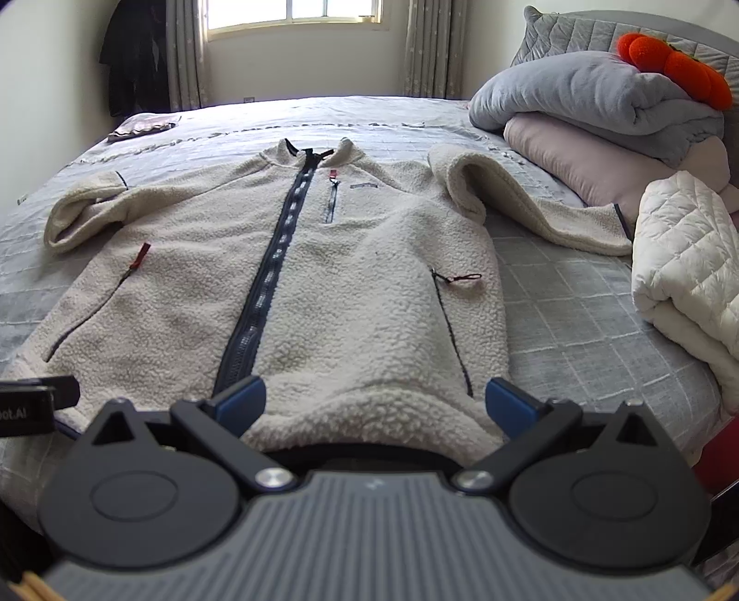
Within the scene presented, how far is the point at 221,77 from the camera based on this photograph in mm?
2013

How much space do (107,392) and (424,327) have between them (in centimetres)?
28.1

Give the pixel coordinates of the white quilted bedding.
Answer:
(684,278)

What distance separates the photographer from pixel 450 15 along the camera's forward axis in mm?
1865

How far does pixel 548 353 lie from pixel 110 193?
2.531 ft

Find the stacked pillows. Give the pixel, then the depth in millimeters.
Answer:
[601,125], 520 millimeters

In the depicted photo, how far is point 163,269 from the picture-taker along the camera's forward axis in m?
0.35

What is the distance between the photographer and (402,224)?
39.1cm

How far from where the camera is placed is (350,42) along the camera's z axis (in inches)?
80.42

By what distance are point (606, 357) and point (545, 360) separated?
0.271ft

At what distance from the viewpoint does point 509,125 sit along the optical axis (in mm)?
843

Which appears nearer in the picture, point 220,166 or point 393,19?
point 220,166

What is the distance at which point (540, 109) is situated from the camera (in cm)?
68.7

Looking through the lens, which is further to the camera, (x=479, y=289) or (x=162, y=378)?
(x=479, y=289)

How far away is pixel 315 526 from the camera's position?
0.149ft

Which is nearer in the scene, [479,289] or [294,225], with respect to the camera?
[479,289]

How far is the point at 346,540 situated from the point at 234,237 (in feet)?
1.41

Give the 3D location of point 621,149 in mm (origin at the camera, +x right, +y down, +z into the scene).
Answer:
(506, -308, 515)

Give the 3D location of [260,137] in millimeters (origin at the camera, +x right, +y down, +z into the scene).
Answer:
(-314, -450, 842)
